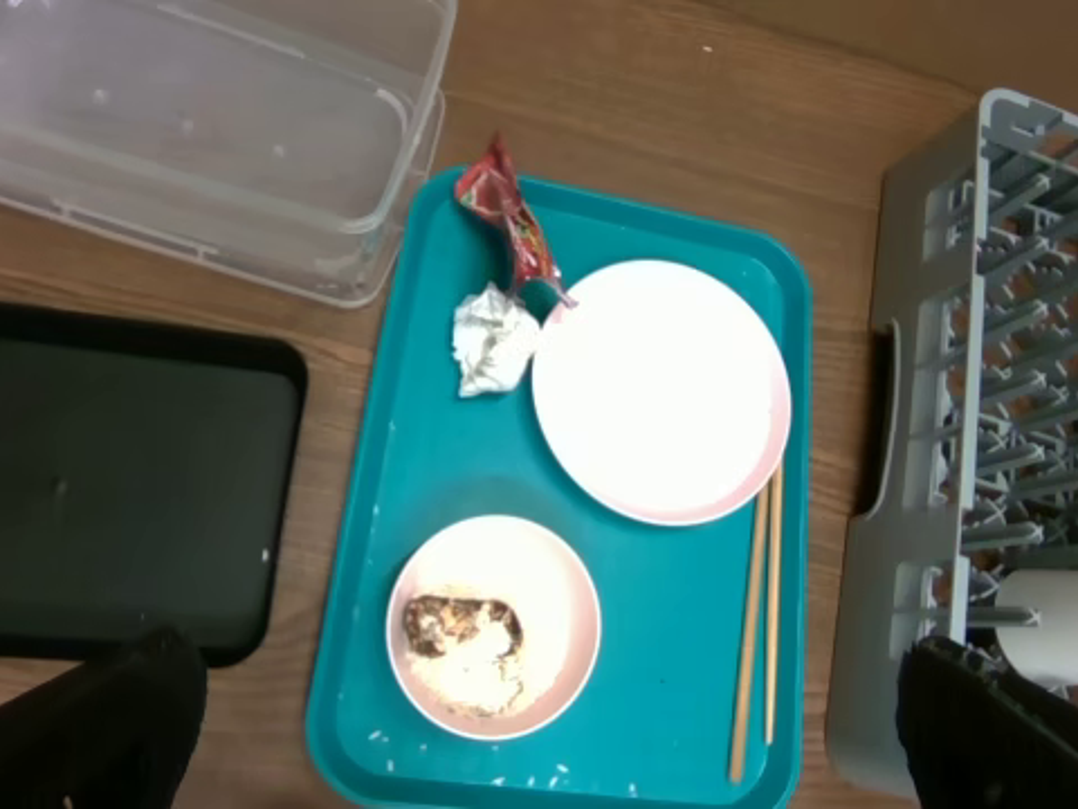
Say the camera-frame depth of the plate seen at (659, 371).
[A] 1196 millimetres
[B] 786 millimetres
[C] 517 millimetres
[C]
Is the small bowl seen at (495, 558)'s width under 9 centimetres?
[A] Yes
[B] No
[B]
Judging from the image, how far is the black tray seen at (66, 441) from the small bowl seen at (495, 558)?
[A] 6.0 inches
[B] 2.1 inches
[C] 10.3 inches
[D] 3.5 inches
[C]
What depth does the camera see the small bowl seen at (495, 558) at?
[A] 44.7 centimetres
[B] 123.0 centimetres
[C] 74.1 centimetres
[A]
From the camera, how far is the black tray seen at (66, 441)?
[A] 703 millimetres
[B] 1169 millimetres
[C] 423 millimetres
[C]
